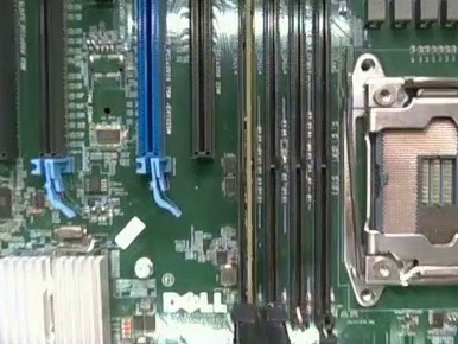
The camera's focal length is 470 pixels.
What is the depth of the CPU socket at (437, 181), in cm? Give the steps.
Actual span ≈ 8.4 cm
Opposite edges: (437, 79), (439, 285)
Span in pixels = √((439 - 437)² + (285 - 79)²) = 206 px
Depth = focal length · actual span / span in pixels = 470 · 8.4 / 206 = 19.2 cm
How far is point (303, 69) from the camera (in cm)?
19.0
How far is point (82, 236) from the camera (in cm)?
19.6
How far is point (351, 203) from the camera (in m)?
0.191
